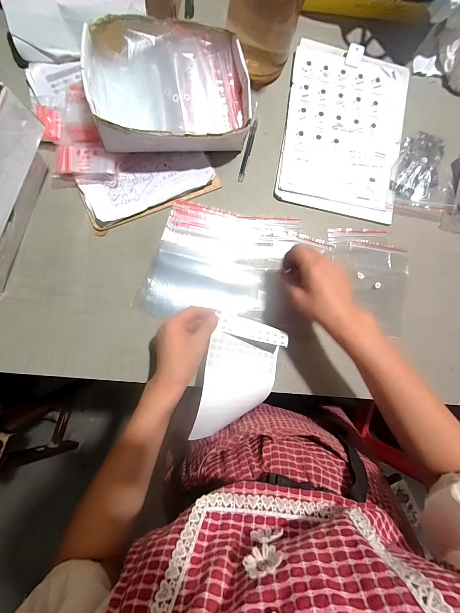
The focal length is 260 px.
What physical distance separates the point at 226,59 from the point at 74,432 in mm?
1331

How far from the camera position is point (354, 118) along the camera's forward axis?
0.51 m

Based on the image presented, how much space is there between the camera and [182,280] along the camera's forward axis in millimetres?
431

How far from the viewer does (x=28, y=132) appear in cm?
33.3

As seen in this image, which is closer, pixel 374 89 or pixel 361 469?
pixel 361 469

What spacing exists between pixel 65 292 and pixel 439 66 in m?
0.85

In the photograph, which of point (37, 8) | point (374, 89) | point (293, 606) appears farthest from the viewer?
point (374, 89)

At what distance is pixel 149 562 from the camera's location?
205 millimetres

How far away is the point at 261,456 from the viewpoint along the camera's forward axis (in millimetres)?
327

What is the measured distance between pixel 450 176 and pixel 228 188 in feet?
1.44

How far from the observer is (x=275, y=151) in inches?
18.76

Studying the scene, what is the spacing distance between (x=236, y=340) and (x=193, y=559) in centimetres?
25.8

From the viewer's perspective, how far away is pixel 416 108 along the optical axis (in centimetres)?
53.1

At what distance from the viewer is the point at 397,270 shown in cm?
48.7

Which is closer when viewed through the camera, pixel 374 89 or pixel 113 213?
pixel 113 213

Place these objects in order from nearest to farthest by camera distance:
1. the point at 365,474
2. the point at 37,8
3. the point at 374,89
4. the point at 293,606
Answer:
1. the point at 293,606
2. the point at 365,474
3. the point at 37,8
4. the point at 374,89

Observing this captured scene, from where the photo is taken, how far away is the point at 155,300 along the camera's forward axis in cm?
43.2

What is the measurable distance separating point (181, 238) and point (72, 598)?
0.42 m

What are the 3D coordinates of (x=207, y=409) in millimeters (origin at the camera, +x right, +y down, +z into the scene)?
(-33, 152, 391)

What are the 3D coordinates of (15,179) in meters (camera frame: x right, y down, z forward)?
(-0.274, -0.163, 0.338)

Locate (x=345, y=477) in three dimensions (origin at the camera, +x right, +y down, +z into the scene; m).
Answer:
(0.138, 0.204, 0.315)

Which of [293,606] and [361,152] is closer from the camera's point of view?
[293,606]

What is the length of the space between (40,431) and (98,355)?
110.1 cm
